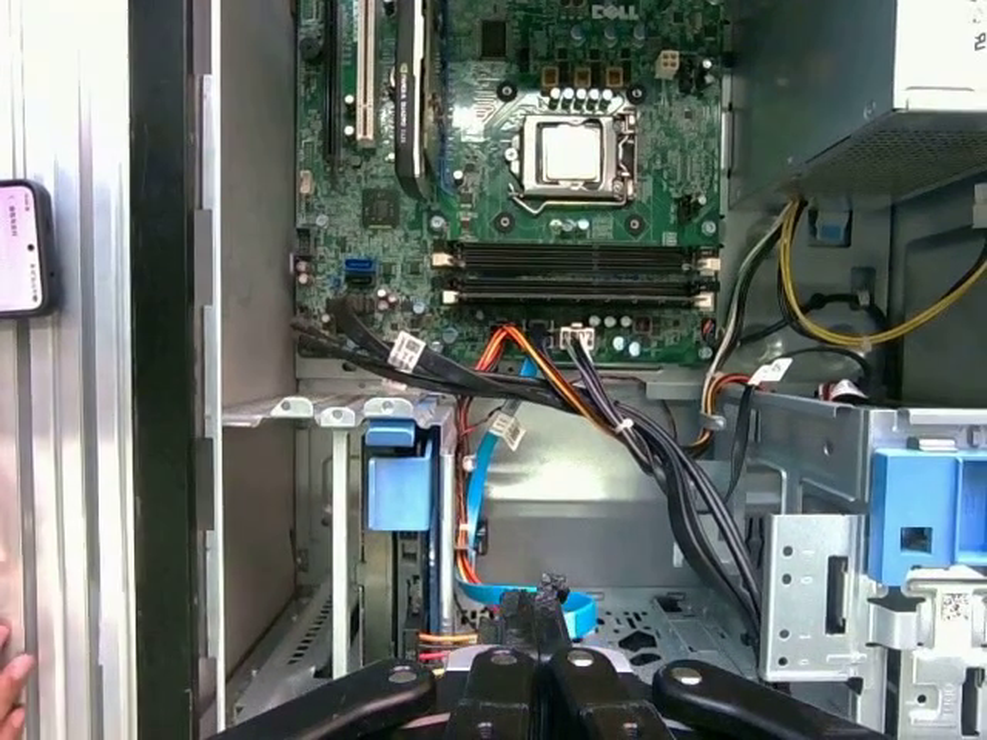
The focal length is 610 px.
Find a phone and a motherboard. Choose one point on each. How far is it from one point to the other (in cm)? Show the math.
Phone: at (25, 201), depth ≈ 35.5 cm
Motherboard: at (509, 158), depth ≈ 35.2 cm
Offset in the image plane ≈ 28.6 cm
Depth offset = 35.5 − 35.2 = 0.3 cm
Total distance = √(offset in the image plane² + depth offset²) = √(28.6² + 0.3²) = 28.6 cm
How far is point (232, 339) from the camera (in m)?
0.267
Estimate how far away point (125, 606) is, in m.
0.377
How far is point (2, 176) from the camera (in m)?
0.364
